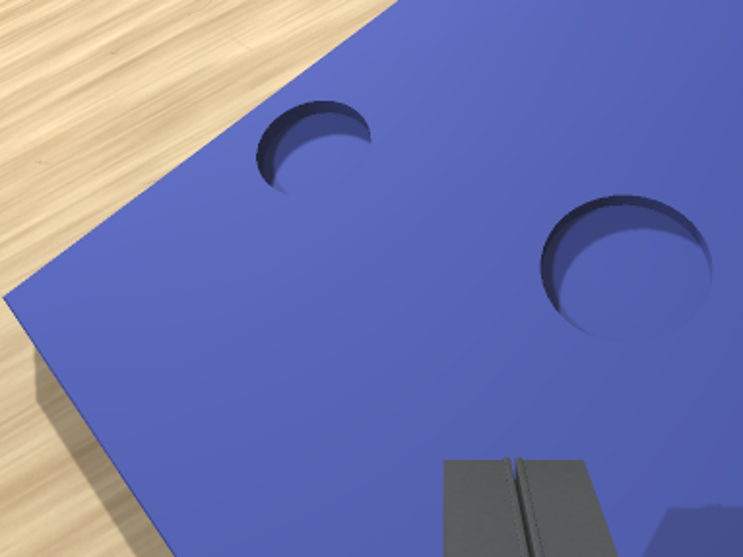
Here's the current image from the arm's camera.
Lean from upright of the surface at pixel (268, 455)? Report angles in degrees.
90 deg
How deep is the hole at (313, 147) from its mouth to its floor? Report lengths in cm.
0.5 centimetres
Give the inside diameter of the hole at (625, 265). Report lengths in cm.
3.3 centimetres
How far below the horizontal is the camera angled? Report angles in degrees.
60 deg
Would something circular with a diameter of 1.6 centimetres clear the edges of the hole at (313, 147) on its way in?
Yes
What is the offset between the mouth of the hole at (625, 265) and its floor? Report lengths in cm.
0.4 centimetres
